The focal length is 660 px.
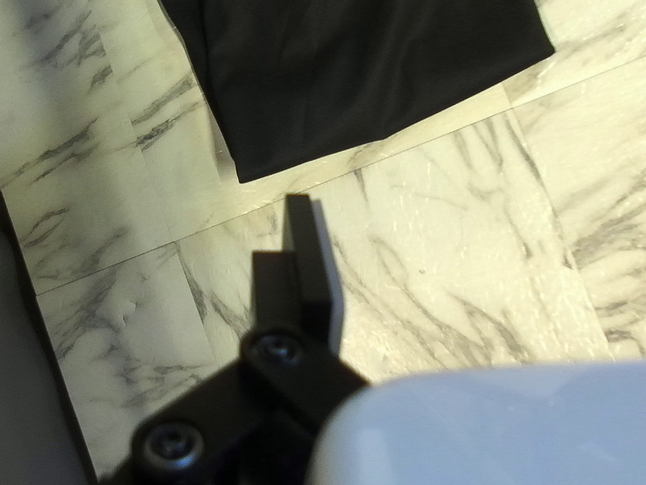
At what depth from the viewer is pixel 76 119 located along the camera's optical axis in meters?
0.604

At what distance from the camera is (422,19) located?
0.535 meters

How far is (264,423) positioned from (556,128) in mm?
494

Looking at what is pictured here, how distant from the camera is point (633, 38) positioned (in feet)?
1.736

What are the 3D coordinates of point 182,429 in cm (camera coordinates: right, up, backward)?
(-2.0, -2.6, -9.2)

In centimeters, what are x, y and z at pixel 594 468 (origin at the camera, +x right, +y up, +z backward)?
(2.6, -2.2, -7.0)

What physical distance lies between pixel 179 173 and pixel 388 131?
19.1 centimetres

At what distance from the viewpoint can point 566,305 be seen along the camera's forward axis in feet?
1.789

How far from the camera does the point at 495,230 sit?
551 millimetres

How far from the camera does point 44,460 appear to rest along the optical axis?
0.577 meters

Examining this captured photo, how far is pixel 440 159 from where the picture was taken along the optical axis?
0.555 m

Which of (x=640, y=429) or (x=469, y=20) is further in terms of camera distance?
(x=469, y=20)

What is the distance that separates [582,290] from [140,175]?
383mm

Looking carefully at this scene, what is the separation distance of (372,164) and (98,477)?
39.3 cm

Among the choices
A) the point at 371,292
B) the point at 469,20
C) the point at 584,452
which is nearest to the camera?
the point at 584,452

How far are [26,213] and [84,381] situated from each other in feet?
0.573

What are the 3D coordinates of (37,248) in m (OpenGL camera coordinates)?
(-0.279, -0.006, -0.617)

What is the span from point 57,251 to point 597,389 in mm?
606

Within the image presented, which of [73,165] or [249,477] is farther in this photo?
[73,165]

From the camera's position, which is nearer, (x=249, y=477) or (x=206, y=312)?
(x=249, y=477)

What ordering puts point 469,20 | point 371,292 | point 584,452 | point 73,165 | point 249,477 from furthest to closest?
1. point 73,165
2. point 371,292
3. point 469,20
4. point 249,477
5. point 584,452

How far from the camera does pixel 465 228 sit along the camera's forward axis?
555mm

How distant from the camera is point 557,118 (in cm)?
54.0
